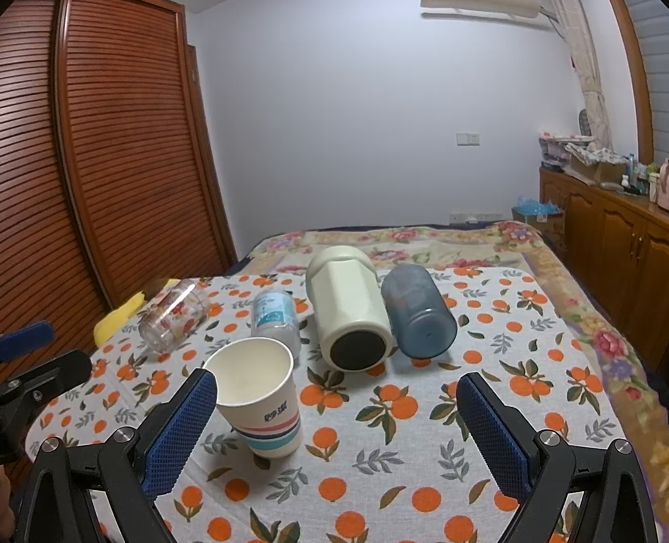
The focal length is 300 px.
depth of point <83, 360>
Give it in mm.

I'd say 107mm.

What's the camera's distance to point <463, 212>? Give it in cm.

Depth: 210.5cm.

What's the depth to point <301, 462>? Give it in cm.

20.3cm, roughly.

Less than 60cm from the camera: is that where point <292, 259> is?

No.

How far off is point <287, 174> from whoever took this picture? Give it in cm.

That's 221.7cm.

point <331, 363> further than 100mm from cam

Yes.

